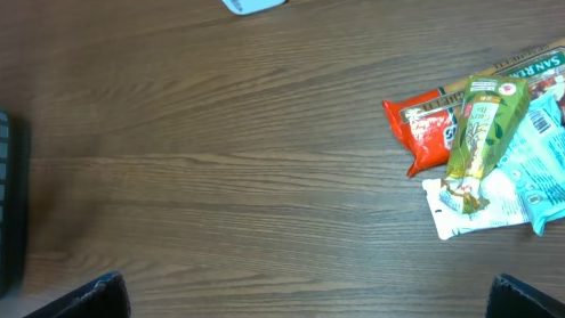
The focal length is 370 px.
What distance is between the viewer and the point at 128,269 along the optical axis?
1.925 feet

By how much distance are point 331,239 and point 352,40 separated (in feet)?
0.864

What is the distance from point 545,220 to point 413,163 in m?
0.140

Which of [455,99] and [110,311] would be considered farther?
[455,99]

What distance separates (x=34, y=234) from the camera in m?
0.681

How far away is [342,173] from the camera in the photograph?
0.470m

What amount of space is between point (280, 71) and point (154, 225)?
300 mm

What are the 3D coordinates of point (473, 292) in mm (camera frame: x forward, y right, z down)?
(392, 209, 147)

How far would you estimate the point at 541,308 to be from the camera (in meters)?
0.070

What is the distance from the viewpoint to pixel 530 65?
36.0cm

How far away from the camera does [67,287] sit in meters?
0.633

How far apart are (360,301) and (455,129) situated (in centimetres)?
23.0

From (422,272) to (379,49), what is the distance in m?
0.281

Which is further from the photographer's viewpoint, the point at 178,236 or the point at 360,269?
the point at 178,236

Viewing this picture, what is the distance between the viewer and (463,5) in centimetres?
43.5

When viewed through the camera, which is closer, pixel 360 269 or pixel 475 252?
pixel 475 252

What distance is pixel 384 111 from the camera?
0.459 m

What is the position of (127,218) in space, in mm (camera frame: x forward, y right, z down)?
(601, -244, 94)

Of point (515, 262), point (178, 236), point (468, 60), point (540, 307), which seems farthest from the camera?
point (178, 236)

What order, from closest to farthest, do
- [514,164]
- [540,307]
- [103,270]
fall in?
[540,307]
[514,164]
[103,270]

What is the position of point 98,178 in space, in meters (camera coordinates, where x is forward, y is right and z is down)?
(0.637, -0.306, 0.032)

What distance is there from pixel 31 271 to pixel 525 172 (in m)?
0.772

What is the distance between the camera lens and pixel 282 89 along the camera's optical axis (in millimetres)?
520
